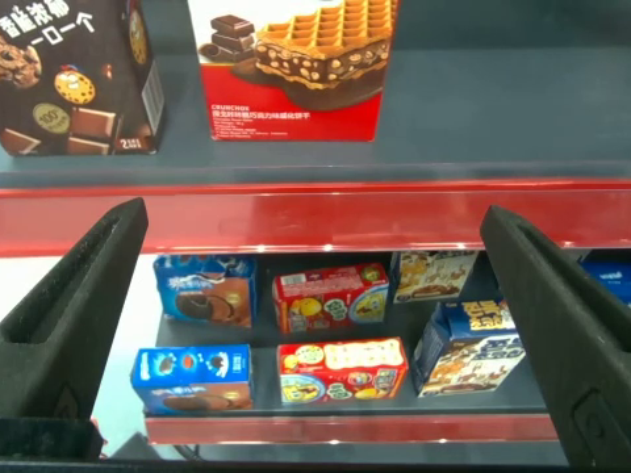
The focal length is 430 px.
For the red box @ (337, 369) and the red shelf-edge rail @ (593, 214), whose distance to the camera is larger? The red box is more distant.
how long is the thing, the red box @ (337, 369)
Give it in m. Looks like 0.14 m.
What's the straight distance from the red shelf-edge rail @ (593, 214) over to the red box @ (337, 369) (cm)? They're about 31 cm apart.
